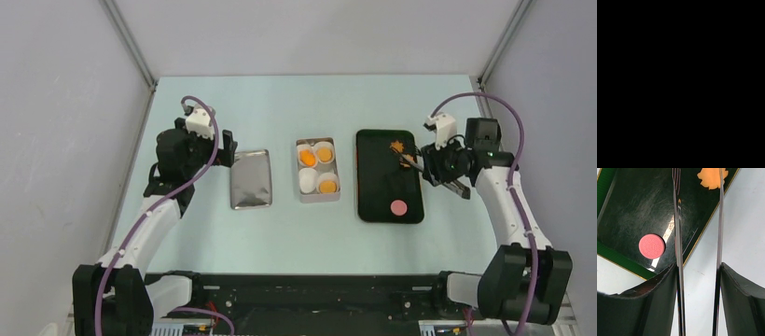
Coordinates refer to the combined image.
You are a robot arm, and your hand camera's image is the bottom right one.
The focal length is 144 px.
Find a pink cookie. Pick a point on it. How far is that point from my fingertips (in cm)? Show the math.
Where the fingertips would meet: at (698, 265), depth: about 14.9 cm
Pink cookie: at (652, 246), depth: about 24.9 cm
Ahead = object depth - fingertip depth = 24.9 - 14.9 = 10.0 cm
Right of the fingertips: about -8.1 cm
Down from the fingertips: about -2.0 cm
Total distance = sqrt(ahead^2 + right^2 + down^2) = sqrt(10.0^2 + (-8.1)^2 + (-2.0)^2) = 13.0 cm
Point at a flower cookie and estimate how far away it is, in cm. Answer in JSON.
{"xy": [711, 175], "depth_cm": 21.5}
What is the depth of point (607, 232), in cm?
25.4
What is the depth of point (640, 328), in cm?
6.3
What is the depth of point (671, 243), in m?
0.253
